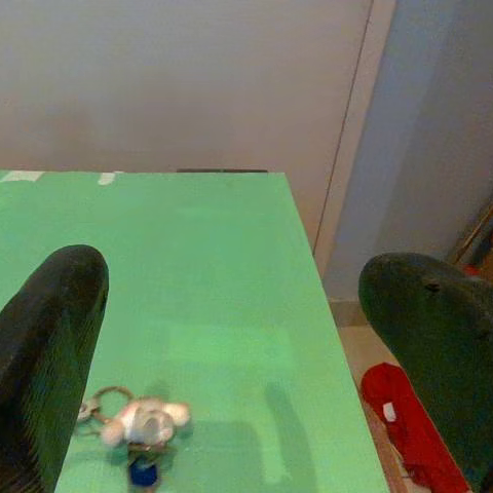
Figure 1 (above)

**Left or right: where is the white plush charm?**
Left.

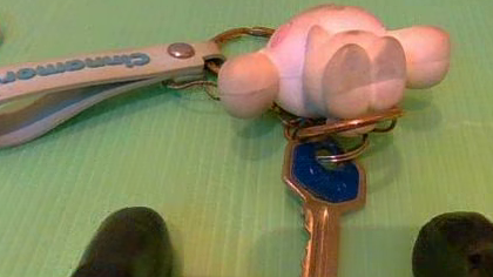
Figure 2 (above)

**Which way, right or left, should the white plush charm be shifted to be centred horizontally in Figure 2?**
Left.

